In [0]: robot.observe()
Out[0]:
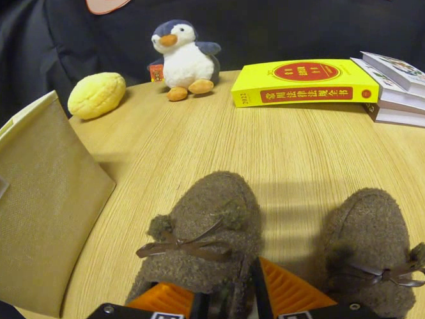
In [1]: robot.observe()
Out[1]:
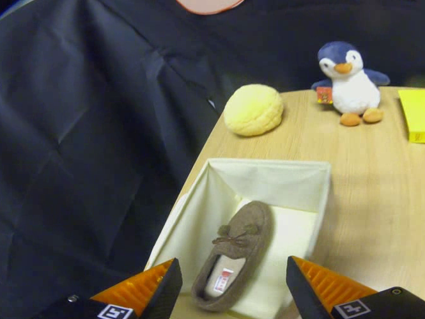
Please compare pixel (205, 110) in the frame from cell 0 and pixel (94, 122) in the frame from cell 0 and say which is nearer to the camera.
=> pixel (205, 110) in the frame from cell 0
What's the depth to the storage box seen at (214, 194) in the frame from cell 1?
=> 33.2 centimeters
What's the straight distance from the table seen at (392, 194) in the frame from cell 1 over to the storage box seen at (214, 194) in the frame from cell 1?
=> 32.2 centimeters
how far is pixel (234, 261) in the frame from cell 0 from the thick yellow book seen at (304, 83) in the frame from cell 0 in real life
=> 32.0 centimeters
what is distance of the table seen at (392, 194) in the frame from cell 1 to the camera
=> 26.6 centimeters
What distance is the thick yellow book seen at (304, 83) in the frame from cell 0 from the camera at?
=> 30.3 centimeters
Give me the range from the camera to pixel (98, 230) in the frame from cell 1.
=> 64.3 centimeters
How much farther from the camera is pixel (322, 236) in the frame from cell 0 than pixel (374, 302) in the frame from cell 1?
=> 12.0 centimeters
